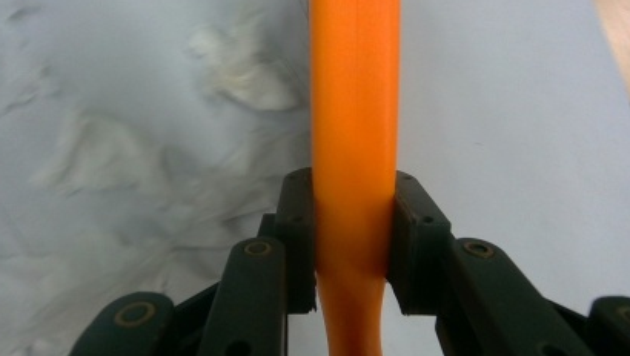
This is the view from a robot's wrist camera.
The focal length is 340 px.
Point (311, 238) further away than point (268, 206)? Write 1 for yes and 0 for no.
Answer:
0
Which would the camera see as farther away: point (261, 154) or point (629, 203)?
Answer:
Point (629, 203) is the farther one.
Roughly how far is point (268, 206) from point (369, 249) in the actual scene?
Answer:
I'd say 0.068 m.
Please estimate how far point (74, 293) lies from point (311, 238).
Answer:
I'd say 0.112 m.
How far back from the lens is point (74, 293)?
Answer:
0.130 m from the camera.
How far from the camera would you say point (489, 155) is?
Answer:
Point (489, 155) sits about 0.170 m away.
